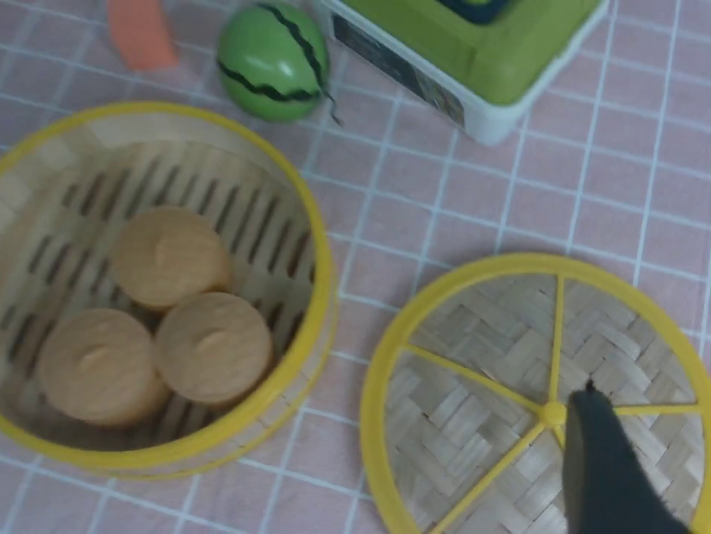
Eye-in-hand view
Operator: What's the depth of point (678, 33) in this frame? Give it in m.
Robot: 0.516 m
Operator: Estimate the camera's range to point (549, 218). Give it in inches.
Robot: 18.4 in
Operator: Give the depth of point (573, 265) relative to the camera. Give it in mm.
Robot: 435 mm
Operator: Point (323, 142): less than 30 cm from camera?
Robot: no
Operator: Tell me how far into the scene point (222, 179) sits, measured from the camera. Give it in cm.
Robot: 46.6 cm
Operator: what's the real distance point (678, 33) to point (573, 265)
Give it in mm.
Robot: 227 mm
